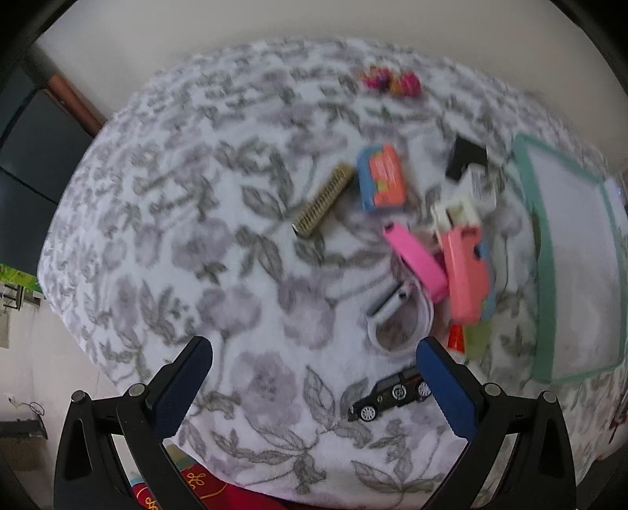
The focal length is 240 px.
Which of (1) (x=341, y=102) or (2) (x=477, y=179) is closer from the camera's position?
(2) (x=477, y=179)

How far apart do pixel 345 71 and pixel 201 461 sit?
2.003 feet

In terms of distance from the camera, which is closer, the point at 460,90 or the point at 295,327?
the point at 295,327

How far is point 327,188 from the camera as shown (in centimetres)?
24.0

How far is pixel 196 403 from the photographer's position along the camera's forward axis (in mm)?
215

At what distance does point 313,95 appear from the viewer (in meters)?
0.301

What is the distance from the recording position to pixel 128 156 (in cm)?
33.9

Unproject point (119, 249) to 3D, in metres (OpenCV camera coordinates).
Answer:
(-0.297, -0.032, 0.282)

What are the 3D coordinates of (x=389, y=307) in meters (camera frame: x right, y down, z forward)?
(0.067, 0.033, 0.203)

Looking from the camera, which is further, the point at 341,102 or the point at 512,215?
the point at 341,102

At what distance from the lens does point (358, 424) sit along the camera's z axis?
0.194 metres

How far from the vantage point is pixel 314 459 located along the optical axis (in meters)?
0.188

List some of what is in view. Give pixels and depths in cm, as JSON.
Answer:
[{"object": "black toy car", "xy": [387, 394], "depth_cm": 18.0}, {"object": "pink clip", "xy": [416, 261], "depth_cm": 18.8}, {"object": "black charger", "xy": [465, 157], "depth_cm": 21.8}, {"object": "gold comb", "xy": [324, 200], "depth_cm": 23.9}]

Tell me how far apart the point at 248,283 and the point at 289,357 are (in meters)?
0.086

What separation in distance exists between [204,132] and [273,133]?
4.98 inches

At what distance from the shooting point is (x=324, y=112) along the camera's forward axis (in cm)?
28.8

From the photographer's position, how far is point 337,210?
248 millimetres

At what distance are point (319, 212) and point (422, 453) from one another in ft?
0.903
